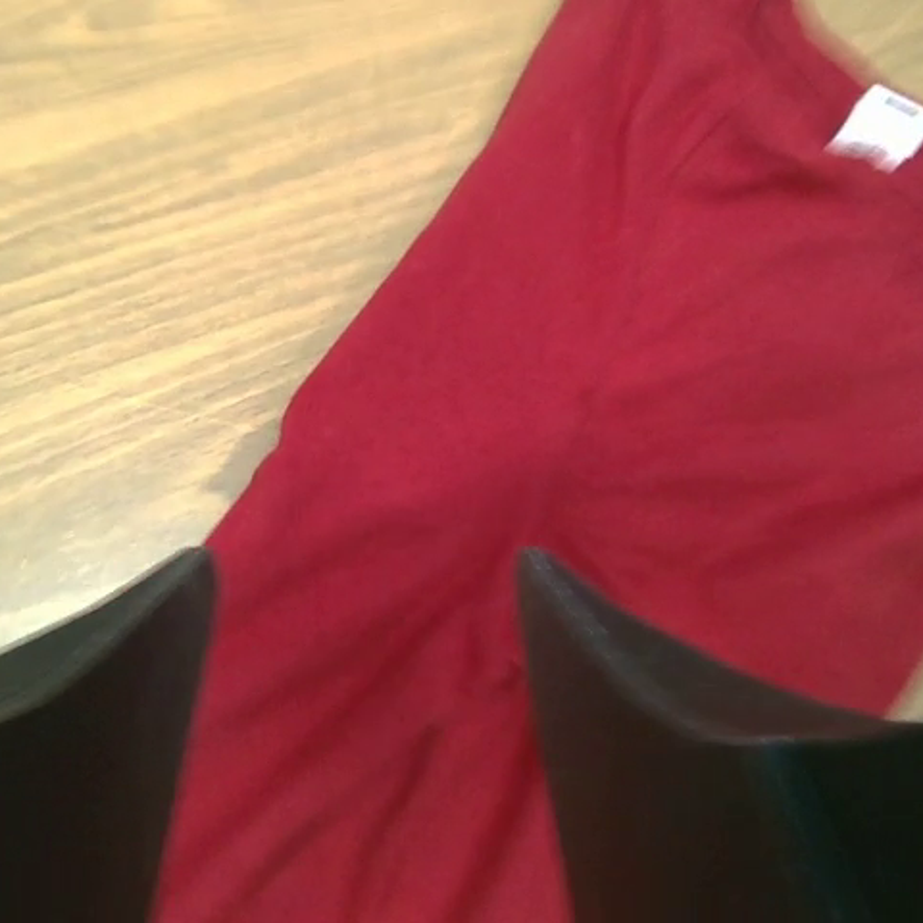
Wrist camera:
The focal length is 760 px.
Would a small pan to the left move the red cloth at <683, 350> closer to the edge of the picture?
yes
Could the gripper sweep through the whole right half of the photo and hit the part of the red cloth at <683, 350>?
yes
